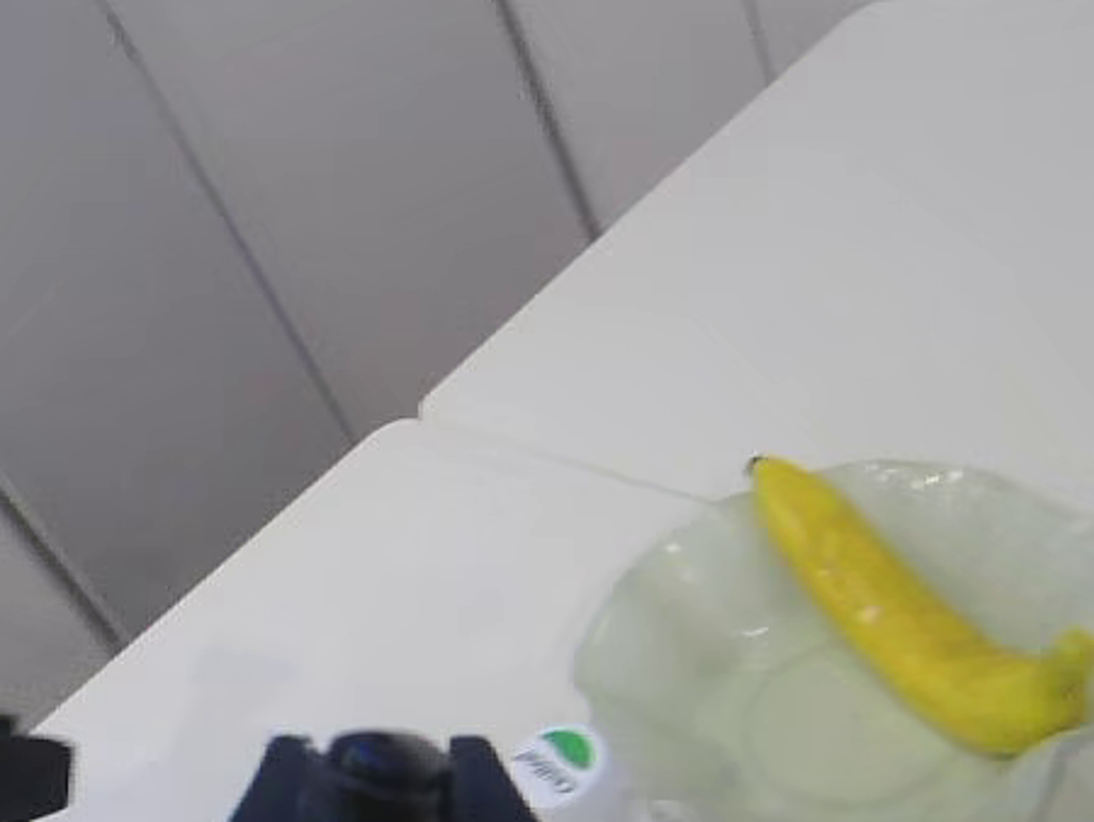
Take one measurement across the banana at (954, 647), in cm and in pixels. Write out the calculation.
Actual size ≈ 16.3 cm
Endpoints: (766, 537), (1081, 722)
Size in pixels = sqrt((1081 - 766)^2 + (722 - 537)^2) = 365 px
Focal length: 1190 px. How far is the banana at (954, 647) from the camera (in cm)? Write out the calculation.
Distance from the camera = focal length * actual size / size in pixels = 1190 * 16.3 / 365 = 53.1 cm
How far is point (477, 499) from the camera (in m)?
0.797
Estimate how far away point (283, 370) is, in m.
1.558
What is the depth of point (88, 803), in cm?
74.4
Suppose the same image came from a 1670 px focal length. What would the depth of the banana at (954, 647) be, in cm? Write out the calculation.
Distance from the camera = focal length * actual size / size in pixels = 1670 * 16.3 / 365 = 74.6 cm
